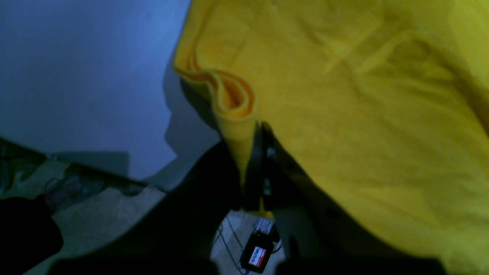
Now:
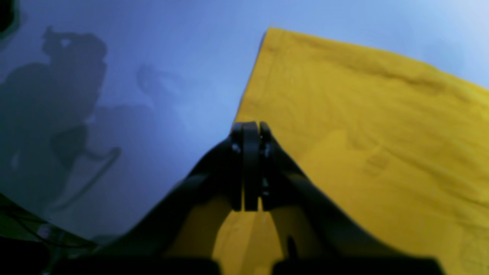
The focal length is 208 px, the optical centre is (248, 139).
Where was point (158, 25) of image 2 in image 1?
out of view
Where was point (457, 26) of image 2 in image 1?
out of view
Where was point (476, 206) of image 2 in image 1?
out of view
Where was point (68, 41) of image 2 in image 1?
out of view
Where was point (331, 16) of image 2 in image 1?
out of view
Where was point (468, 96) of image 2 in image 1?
out of view
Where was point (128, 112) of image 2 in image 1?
out of view
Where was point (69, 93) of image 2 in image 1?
out of view
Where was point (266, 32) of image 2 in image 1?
out of view
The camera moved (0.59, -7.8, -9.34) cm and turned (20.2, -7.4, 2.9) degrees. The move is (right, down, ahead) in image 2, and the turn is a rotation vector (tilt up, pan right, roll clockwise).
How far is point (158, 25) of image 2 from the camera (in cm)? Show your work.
Match in image 1: out of view, so can't triangulate
Depth by eye ~ 28.8 cm
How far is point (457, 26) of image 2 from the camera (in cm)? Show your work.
Match in image 1: out of view, so can't triangulate
Depth by eye ~ 28.3 cm
